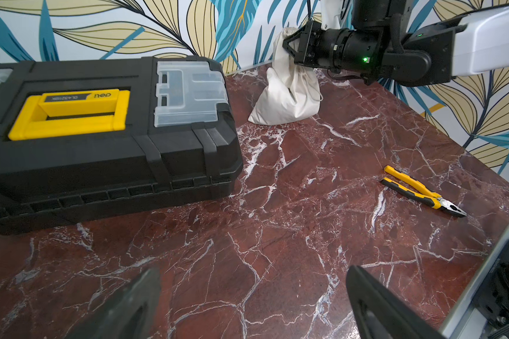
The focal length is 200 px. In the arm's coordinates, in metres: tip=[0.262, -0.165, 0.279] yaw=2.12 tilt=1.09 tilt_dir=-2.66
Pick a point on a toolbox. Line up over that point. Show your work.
Toolbox: at (100, 139)
Spot straight below the gripper: (231, 300)
Offset right in the image ≈ -0.170 m
Offset up in the image ≈ 0.143 m
Image right, in the arm's axes = (cos(yaw), sin(yaw)) = (cos(2.12), sin(2.12)) = (-0.522, 0.853)
Image up, in the arm's axes = (-sin(yaw), cos(yaw)) = (-0.853, -0.522)
Move = offset right · image right + offset up · image up = -0.170 · (-0.522, 0.853) + 0.143 · (-0.853, -0.522) = (-0.033, -0.220) m
New position = tip + move = (0.262, -0.165) + (-0.033, -0.220) = (0.229, -0.385) m
Length of the move = √((-0.033)² + (-0.220)²) = 0.222 m
Already lined up (within 0.02 m)? 0.222 ≥ 0.02, so no
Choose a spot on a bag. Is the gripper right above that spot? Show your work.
Bag: at (288, 101)
Spot straight below the gripper: (231, 300)
Offset right in the image ≈ 0.106 m
Offset up in the image ≈ 0.354 m
Image right, in the arm's axes = (cos(yaw), sin(yaw)) = (cos(2.12), sin(2.12)) = (-0.522, 0.853)
Image up, in the arm's axes = (-sin(yaw), cos(yaw)) = (-0.853, -0.522)
Move = offset right · image right + offset up · image up = 0.106 · (-0.522, 0.853) + 0.354 · (-0.853, -0.522) = (-0.357, -0.094) m
New position = tip + move = (0.262, -0.165) + (-0.357, -0.094) = (-0.095, -0.259) m
Length of the move = √((-0.357)² + (-0.094)²) = 0.369 m
Lined up (within 0.02 m)? 0.369 ≥ 0.02, so no
